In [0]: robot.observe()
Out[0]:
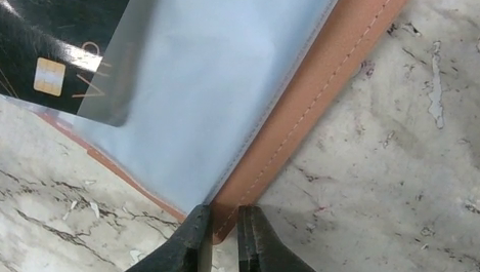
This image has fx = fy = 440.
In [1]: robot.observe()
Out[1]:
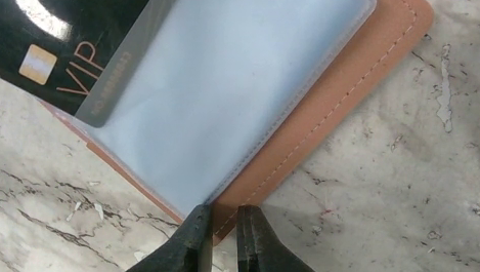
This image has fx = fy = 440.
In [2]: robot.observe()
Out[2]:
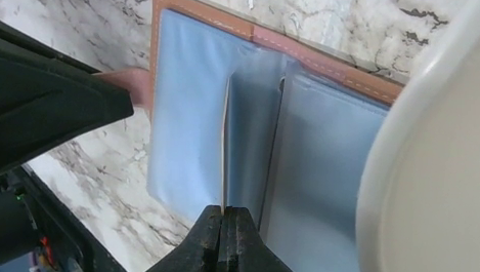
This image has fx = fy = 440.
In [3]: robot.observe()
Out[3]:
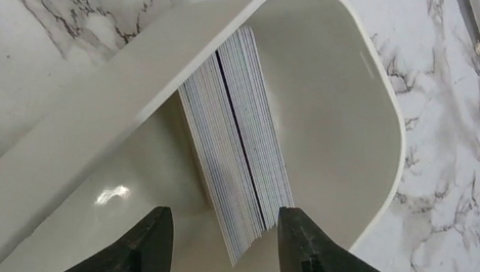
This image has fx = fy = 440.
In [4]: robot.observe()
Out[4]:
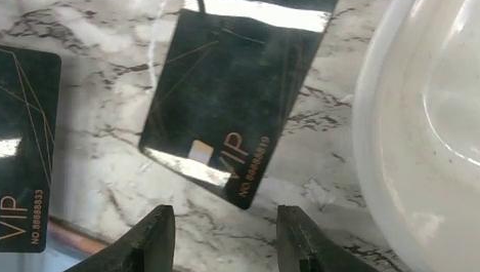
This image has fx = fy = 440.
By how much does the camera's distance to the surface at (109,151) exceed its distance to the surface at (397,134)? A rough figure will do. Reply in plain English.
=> The range offset of the surface at (109,151) beyond the surface at (397,134) is 5 cm.
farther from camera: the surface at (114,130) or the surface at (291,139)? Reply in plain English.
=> Comparing how far the surface at (114,130) and the surface at (291,139) are from the camera, the farther is the surface at (114,130).
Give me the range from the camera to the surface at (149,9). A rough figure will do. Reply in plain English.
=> The surface at (149,9) has a depth from the camera of 17 cm.
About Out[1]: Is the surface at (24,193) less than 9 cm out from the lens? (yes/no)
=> no
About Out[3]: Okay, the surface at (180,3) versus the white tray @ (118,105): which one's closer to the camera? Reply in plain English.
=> Of the surface at (180,3) and the white tray @ (118,105), nearest the camera position is the white tray @ (118,105).
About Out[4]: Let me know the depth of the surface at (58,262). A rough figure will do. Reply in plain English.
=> The scene depth at the surface at (58,262) is 20 cm.
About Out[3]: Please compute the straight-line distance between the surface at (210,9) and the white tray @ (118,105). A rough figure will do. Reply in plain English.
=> From the surface at (210,9) to the white tray @ (118,105) it is 5 cm.
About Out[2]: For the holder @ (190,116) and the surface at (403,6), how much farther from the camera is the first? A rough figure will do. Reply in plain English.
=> Seen from the camera, the holder @ (190,116) lies further off than the surface at (403,6) by about 7 cm.
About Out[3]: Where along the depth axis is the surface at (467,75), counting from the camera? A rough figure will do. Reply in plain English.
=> The distance between the camera and the surface at (467,75) comes out to 35 cm.
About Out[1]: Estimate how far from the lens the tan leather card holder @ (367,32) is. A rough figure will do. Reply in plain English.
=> Looking through the camera, the tan leather card holder @ (367,32) is about 12 cm away.
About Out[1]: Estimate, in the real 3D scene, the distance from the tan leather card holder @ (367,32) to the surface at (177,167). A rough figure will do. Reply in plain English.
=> The distance separating the tan leather card holder @ (367,32) and the surface at (177,167) is roughly 7 cm.
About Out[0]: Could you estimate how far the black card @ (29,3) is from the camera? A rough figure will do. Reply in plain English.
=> The depth of the black card @ (29,3) is 13 cm.
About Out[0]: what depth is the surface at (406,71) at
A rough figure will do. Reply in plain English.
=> From the lens, the surface at (406,71) is about 12 cm away.
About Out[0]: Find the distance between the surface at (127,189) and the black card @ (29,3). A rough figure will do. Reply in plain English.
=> distance from the surface at (127,189) to the black card @ (29,3) is roughly 7 cm
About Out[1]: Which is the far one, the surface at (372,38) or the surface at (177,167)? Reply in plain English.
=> Of the surface at (372,38) and the surface at (177,167), the more remote from the camera is the surface at (177,167).
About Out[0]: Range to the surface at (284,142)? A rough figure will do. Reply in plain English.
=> In camera coordinates, the surface at (284,142) has a depth of 14 cm.
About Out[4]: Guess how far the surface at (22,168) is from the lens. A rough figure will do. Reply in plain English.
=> Measured from the camera, the surface at (22,168) is 18 cm away.
